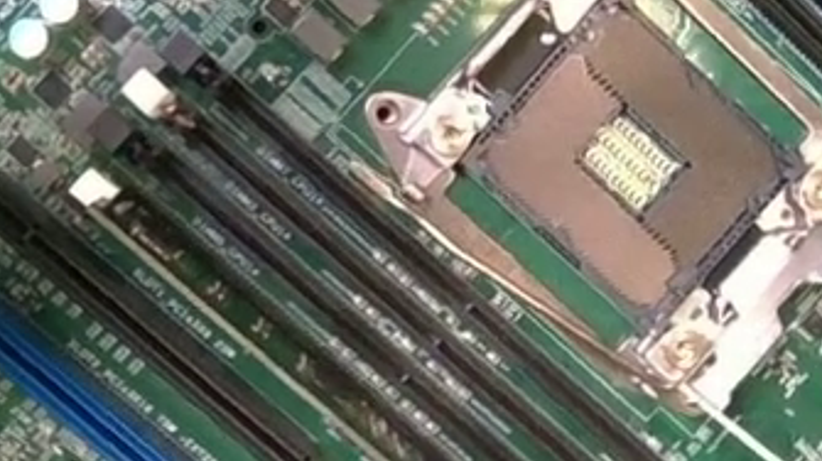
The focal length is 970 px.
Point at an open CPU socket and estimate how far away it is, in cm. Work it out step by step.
Pixel: (626, 160)
Edge pixels: (486, 39), (784, 299)
Size in the image = √((784 − 486)² + (299 − 39)²) = 395 px
Actual size ≈ 8.6 cm
Distance from the camera = focal length × actual size / size in the image = 970 × 8.6 / 395 = 21.1 cm
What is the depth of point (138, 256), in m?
0.207
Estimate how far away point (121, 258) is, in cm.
20.7
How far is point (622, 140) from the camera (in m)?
0.213
